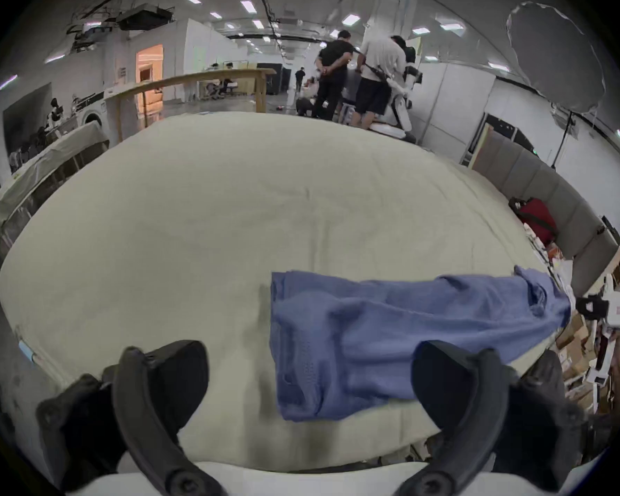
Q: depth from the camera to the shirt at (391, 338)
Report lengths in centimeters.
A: about 15.2 centimeters
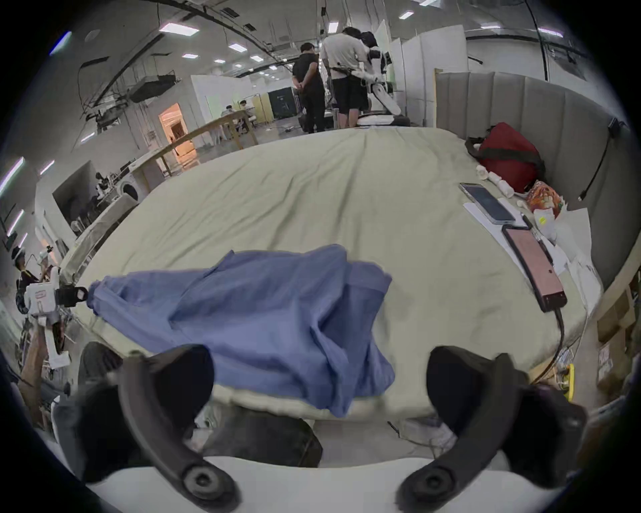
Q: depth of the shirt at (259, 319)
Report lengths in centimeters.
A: about 19.1 centimeters
